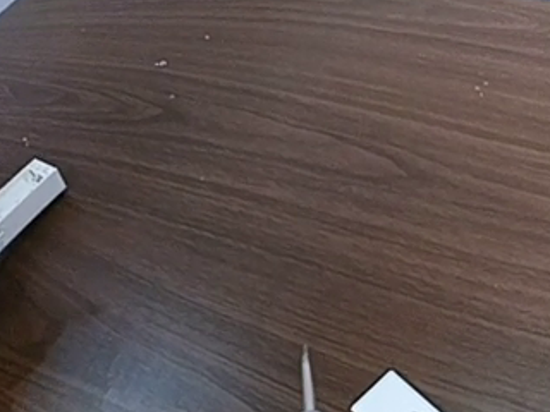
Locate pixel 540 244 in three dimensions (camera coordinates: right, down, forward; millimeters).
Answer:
(150, 20, 307)

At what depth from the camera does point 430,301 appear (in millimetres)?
301

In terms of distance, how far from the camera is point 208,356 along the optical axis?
1.019ft

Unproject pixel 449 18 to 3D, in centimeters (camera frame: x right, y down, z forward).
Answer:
(14.6, -16.2, 46.4)

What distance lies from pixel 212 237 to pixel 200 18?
0.914ft

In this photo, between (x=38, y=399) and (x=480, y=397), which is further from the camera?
(x=38, y=399)

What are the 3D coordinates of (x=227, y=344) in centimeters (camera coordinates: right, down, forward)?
(-2.6, 7.6, 31.3)

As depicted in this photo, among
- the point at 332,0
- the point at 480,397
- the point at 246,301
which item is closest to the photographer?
the point at 480,397

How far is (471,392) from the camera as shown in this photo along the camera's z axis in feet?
0.864

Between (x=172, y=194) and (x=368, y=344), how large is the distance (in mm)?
177

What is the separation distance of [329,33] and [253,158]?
0.152 m

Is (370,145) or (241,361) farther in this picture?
(370,145)

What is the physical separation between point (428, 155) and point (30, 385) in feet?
0.953

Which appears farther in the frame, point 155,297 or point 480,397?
point 155,297

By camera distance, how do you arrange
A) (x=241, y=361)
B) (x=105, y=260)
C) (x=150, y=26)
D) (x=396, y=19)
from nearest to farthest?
(x=241, y=361) < (x=105, y=260) < (x=396, y=19) < (x=150, y=26)

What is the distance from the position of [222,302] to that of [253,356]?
4.1cm

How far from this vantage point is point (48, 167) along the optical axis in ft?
1.365

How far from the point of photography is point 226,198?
15.12 inches

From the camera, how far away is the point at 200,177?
403 mm

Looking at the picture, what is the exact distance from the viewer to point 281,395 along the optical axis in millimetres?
286

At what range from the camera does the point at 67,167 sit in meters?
0.447

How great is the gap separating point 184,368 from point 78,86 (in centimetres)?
32.4

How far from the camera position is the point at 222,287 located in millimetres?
339
